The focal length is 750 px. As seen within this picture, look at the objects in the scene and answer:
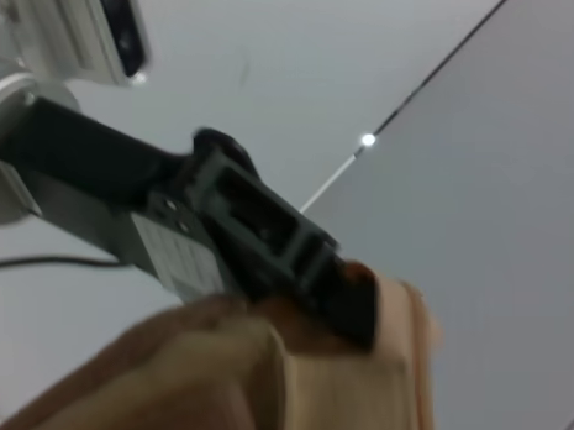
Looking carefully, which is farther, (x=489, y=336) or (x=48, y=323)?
(x=48, y=323)

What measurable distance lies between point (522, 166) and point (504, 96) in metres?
0.093

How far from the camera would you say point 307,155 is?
2.722ft

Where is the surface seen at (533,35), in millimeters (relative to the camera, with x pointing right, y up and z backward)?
(240, 175, -739)

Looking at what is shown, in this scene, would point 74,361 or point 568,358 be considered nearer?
point 568,358

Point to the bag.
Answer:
(232, 408)

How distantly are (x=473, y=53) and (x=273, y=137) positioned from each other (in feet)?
0.737

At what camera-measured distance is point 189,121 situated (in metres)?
0.779

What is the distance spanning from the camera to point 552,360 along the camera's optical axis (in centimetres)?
52.9

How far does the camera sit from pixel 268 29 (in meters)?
0.779

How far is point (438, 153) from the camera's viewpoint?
0.708 metres

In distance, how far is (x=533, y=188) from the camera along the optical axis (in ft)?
2.058

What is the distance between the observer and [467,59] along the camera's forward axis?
0.768m

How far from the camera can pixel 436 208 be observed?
66.9 cm

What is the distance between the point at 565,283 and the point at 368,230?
0.627ft

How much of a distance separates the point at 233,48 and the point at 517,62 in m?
0.281

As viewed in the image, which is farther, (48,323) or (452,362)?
(48,323)

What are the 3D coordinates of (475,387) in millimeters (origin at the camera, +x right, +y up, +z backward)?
(134, -123, -544)
